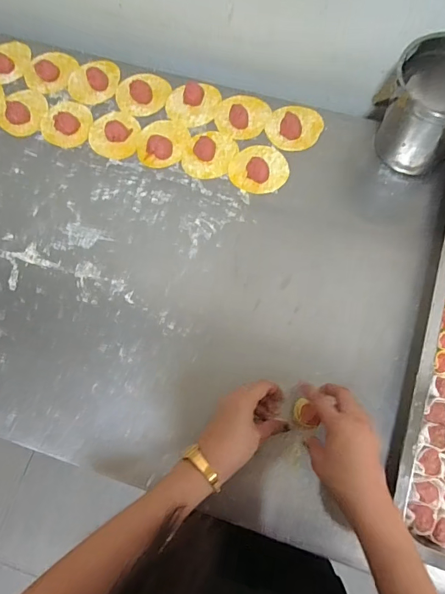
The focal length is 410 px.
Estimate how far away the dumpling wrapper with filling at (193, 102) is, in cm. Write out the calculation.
Edges: (165, 105), (219, 105)
Physical size ≈ 8.6 cm
Apparent size = 219 - 165 = 54 px
Distance = focal length × physical size / apparent size = 410 × 8.6 / 54 = 65.3 cm
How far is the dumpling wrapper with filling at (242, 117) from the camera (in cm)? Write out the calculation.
Edges: (214, 117), (269, 117)
Physical size ≈ 8.5 cm
Apparent size = 269 - 214 = 55 px
Distance = focal length × physical size / apparent size = 410 × 8.5 / 55 = 63.4 cm
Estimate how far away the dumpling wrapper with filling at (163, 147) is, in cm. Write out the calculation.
Edges: (138, 142), (189, 142)
Physical size ≈ 7.8 cm
Apparent size = 189 - 138 = 51 px
Distance = focal length × physical size / apparent size = 410 × 7.8 / 51 = 62.7 cm
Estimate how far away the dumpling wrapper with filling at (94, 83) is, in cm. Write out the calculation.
Edges: (68, 81), (119, 81)
Physical size ≈ 8.4 cm
Apparent size = 119 - 68 = 51 px
Distance = focal length × physical size / apparent size = 410 × 8.4 / 51 = 67.5 cm
